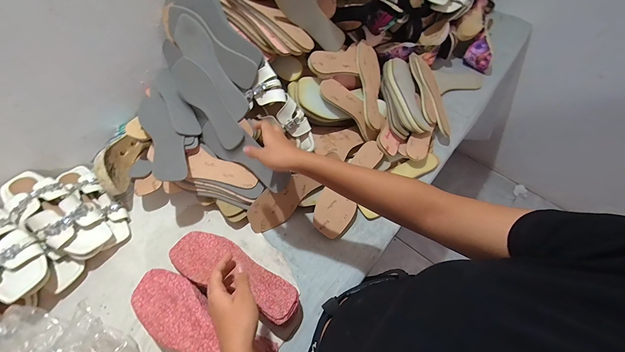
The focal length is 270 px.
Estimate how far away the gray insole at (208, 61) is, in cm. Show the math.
Edges: (179, 17), (240, 119)
Physical size ≈ 25.5 cm
Size in the image = √((240 - 179)² + (119 - 17)²) = 119 px
Distance from the camera = focal length × physical size / size in the image = 270 × 25.5 / 119 = 57.9 cm
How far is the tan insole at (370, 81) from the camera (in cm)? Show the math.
Edges: (363, 42), (376, 130)
Physical size ≈ 21.7 cm
Size in the image = √((376 - 363)² + (130 - 42)²) = 89 px
Distance from the camera = focal length × physical size / size in the image = 270 × 21.7 / 89 = 65.8 cm
